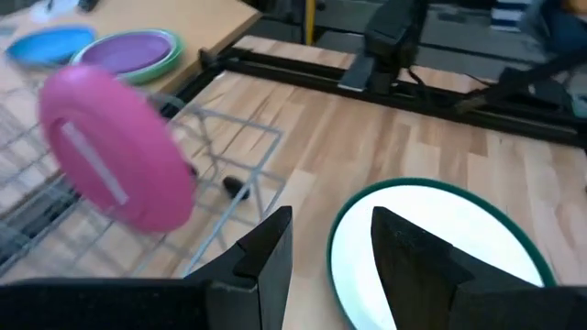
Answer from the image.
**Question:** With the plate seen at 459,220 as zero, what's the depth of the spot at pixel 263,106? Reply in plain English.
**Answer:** The gap is 20.0 cm.

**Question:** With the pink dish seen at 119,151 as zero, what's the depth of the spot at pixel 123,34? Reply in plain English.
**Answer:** The gap is 47.3 cm.

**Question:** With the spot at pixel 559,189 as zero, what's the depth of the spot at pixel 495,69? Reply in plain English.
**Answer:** The gap is 144.9 cm.

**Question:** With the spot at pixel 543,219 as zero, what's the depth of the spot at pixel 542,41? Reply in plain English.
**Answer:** The gap is 83.2 cm.

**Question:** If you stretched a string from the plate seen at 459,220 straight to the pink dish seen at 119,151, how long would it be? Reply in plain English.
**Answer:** 40.9 cm or so.

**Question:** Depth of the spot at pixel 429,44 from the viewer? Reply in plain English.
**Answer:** 213.1 cm.

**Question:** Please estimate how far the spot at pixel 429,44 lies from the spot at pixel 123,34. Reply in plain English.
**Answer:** Roughly 205.0 cm in a straight line.

